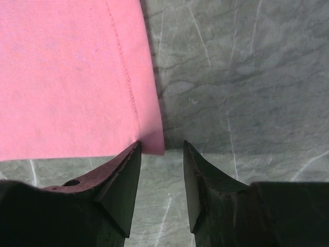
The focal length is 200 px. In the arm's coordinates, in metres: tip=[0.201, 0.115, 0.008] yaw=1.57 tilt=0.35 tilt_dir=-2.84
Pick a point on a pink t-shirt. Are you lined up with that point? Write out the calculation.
Pink t-shirt: at (67, 77)
Spot straight below the gripper: (161, 146)
Gap right in the picture ≈ -0.060 m
Gap up in the picture ≈ 0.051 m
Picture right, in the arm's axes = (cos(yaw), sin(yaw)) = (cos(1.57), sin(1.57)) = (0.001, 1.000)
Picture up, in the arm's axes = (-sin(yaw), cos(yaw)) = (-1.000, 0.001)
Move = gap right · picture right + gap up · picture up = -0.060 · (0.001, 1.000) + 0.051 · (-1.000, 0.001) = (-0.051, -0.060) m
Goal = tip + move = (0.201, 0.115) + (-0.051, -0.060) = (0.150, 0.055) m
Length of the move = √((-0.051)² + (-0.060)²) = 0.079 m
Lined up (within 0.02 m)? 0.079 ≥ 0.02, so no
